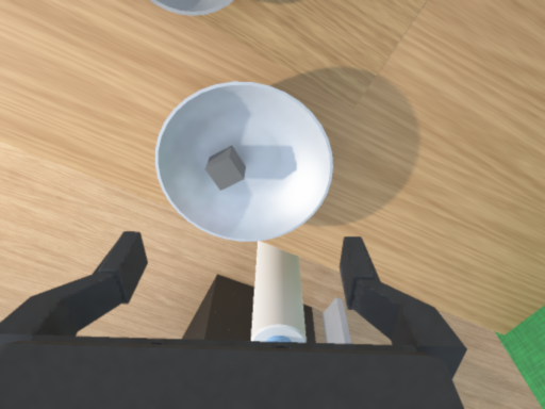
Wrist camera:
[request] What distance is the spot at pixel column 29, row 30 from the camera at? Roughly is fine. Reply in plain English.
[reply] Looking through the camera, the spot at pixel column 29, row 30 is about 34 cm away.
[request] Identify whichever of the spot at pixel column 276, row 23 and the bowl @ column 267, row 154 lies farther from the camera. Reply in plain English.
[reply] Checking the spot at pixel column 276, row 23 against the bowl @ column 267, row 154, the farther from the camera turns out to be the bowl @ column 267, row 154.
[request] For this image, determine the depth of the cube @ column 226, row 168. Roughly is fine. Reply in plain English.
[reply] Looking through the camera, the cube @ column 226, row 168 is about 38 cm away.
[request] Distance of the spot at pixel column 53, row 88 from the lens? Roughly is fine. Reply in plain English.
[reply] Along the camera's viewing axis, the spot at pixel column 53, row 88 is 37 cm out.
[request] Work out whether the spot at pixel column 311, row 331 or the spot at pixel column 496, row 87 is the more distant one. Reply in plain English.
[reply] Of the two, the spot at pixel column 311, row 331 and the spot at pixel column 496, row 87, the farther is the spot at pixel column 311, row 331.
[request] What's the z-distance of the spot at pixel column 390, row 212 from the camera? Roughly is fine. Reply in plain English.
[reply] Looking through the camera, the spot at pixel column 390, row 212 is about 45 cm away.
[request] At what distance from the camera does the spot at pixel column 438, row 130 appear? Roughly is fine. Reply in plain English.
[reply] The range from the camera to the spot at pixel column 438, row 130 is 39 cm.
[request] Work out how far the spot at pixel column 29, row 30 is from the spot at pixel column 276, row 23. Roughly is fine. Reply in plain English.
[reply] The Euclidean distance from the spot at pixel column 29, row 30 to the spot at pixel column 276, row 23 measures 24 cm.
